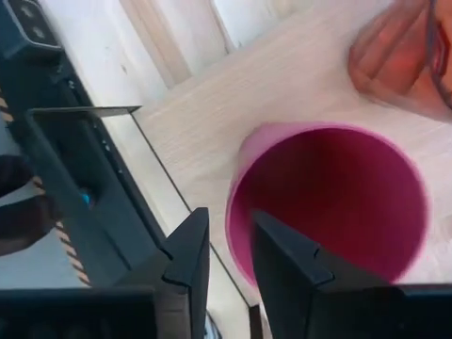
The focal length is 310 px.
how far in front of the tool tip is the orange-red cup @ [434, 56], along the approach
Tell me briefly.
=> 30 millimeters.
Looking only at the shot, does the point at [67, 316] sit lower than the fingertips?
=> Yep.
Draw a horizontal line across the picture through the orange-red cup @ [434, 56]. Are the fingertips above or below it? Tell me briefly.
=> The fingertips appear below the orange-red cup @ [434, 56] in the picture.
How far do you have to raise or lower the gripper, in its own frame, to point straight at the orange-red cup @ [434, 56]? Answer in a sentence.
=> I'd say 55 millimeters up.
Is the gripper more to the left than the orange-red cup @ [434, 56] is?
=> yep
